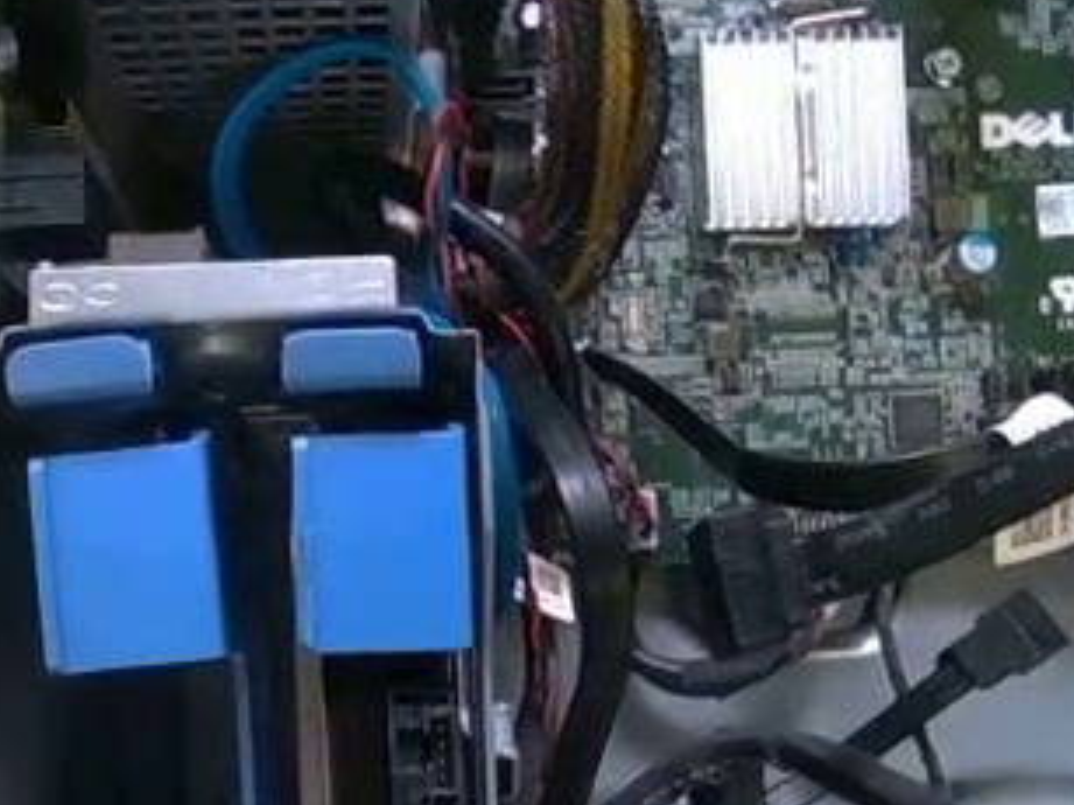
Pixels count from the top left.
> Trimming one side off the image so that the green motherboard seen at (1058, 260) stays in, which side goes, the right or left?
Left.
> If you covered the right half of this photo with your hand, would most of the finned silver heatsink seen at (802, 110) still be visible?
No.
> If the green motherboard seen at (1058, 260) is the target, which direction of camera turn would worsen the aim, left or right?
Left.
